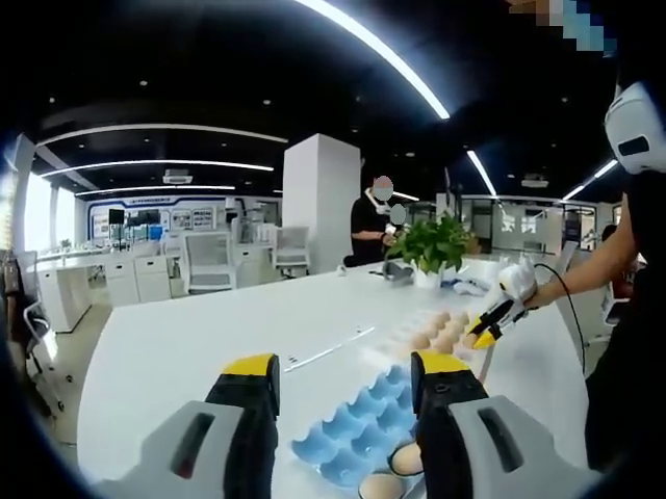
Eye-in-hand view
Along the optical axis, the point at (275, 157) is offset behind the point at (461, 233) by 383 cm.
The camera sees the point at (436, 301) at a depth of 74 cm.
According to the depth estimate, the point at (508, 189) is 480 cm from the camera.
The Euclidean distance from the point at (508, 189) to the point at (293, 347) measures 688 cm.
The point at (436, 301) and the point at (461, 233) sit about 32 cm from each other.
